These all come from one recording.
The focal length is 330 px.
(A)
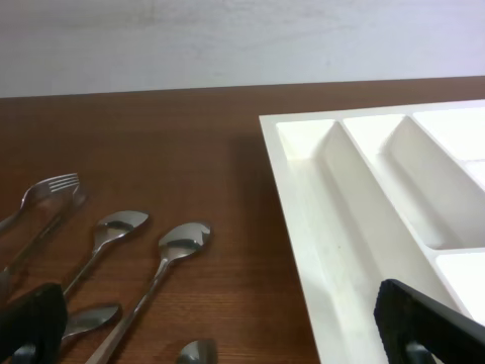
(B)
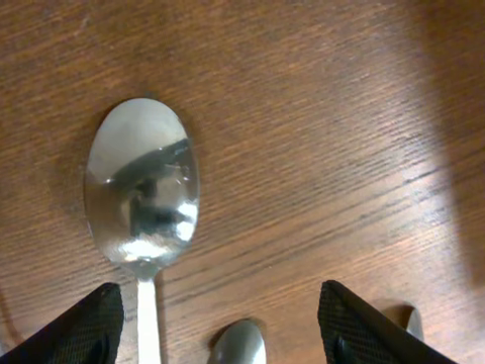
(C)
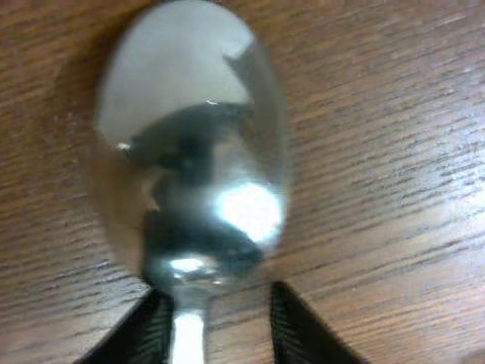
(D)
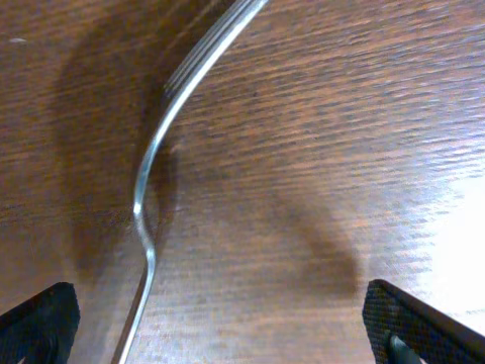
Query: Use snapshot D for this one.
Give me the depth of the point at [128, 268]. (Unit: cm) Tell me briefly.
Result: Roughly 10.1 centimeters from the viewpoint.
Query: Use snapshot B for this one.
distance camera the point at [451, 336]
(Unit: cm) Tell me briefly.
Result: Maybe 18.9 centimeters.
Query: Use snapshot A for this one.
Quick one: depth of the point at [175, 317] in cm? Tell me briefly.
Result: I'd estimate 25.4 centimeters.
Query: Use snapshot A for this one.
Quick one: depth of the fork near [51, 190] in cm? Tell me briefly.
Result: It's 38.5 centimeters away.
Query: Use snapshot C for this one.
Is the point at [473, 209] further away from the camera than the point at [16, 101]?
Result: yes
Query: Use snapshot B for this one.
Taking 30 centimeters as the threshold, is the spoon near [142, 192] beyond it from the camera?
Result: no
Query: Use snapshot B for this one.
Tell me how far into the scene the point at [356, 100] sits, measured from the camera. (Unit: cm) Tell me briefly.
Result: It's roughly 13.7 centimeters from the lens.
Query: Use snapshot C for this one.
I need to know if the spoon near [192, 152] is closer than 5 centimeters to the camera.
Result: no
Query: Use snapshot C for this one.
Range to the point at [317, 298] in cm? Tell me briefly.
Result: Looks like 10.3 centimeters.
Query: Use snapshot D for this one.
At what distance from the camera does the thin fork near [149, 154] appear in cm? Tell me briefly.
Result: It's 8.7 centimeters away.
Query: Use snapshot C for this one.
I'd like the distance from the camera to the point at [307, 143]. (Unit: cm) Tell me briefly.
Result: Depth: 8.5 centimeters.
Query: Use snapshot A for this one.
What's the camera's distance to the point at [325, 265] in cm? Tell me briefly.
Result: 29.1 centimeters, roughly.
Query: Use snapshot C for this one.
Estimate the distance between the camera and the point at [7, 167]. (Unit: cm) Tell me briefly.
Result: 8.0 centimeters, roughly.
